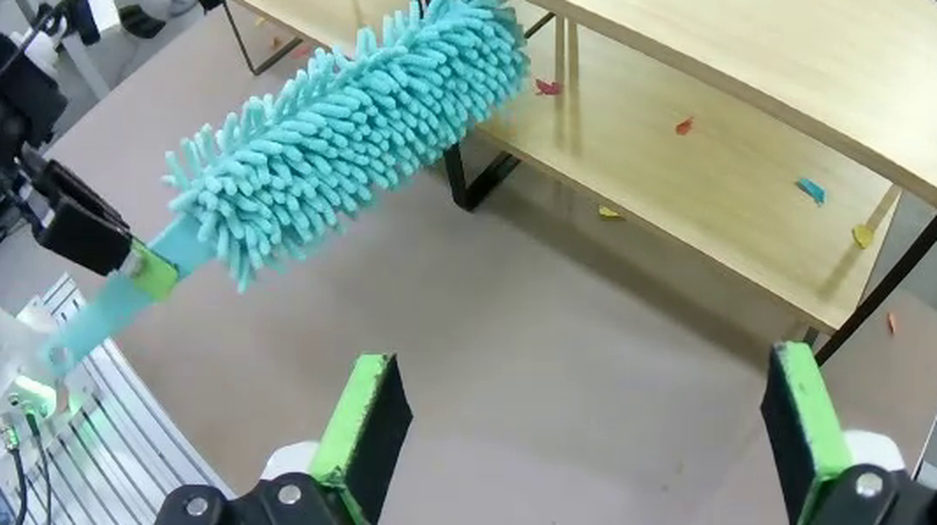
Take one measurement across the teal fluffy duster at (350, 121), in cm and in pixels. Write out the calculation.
True size: about 10.3 cm
Edges: (310, 61), (394, 187)
Size in pixels = sqrt((394 - 310)^2 + (187 - 61)^2) = 151 px
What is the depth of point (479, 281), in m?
0.659
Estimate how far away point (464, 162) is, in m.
0.753
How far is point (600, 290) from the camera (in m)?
0.655
